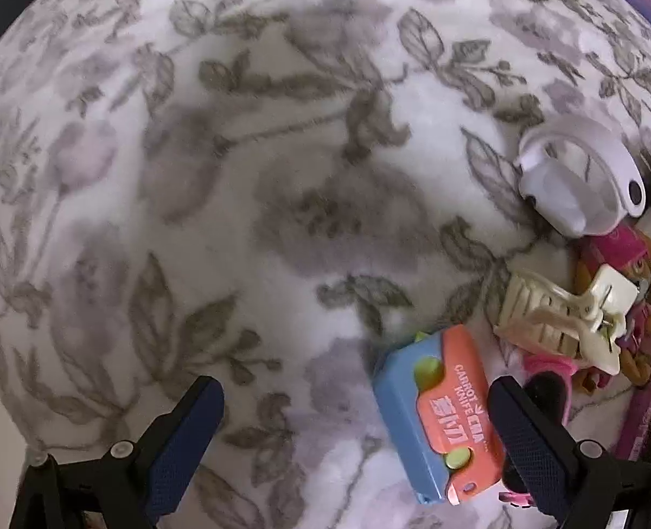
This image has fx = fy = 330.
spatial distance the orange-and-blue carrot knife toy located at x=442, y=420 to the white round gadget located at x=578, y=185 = 11.7 cm
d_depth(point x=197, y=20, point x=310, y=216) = 2.1 cm
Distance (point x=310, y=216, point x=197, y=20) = 15.4 cm
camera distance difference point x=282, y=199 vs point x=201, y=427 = 4.7 cm
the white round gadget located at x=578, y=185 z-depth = 11.5 cm
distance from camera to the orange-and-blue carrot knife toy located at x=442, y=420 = 10.1 cm
